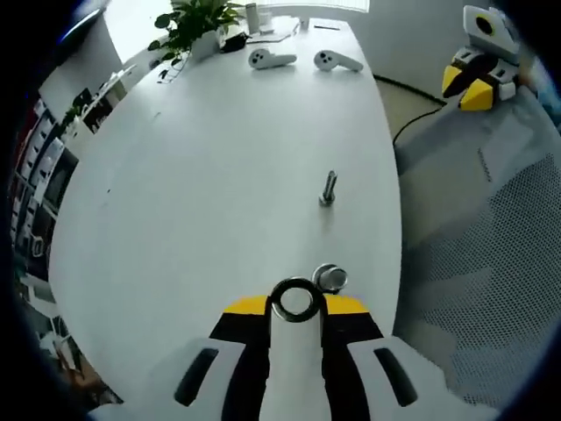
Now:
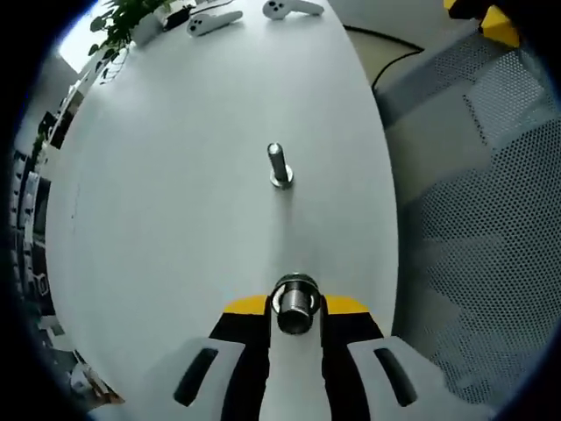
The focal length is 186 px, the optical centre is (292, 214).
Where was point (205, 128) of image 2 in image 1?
[268, 152]
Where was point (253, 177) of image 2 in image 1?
[304, 195]
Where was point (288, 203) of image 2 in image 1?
[327, 218]
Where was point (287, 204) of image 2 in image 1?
[325, 219]
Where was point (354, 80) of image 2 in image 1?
[380, 136]
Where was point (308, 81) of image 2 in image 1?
[348, 133]
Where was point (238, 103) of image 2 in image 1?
[295, 139]
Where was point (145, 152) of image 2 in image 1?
[210, 157]
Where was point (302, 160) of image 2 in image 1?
[340, 189]
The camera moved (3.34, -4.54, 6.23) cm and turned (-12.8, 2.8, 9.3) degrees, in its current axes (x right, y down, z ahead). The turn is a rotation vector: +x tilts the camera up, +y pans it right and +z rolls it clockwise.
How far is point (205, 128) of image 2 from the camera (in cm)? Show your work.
Match in image 1: (268, 152)
Lens distortion: too large to triangulate
Estimated depth ≈ 18.8 cm
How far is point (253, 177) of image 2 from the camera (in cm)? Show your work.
Match in image 1: (304, 195)
Lens distortion: small
Corrected for the turn = (304, 195) rotated by (12.8, -2.8, -9.3) degrees = (288, 150)
Disparity in x = 288 - 253 = 35 px
Pixels from centre = 288 - 292 = -4 px
Depth = (focal length × move right - pixels from centre × move ahead) / disparity = (186 × 3.34 - (-4) × 6.23) / 35 = (621.24 - (-24.92)) / 35 = 646.16 / 35 = 18.5 cm
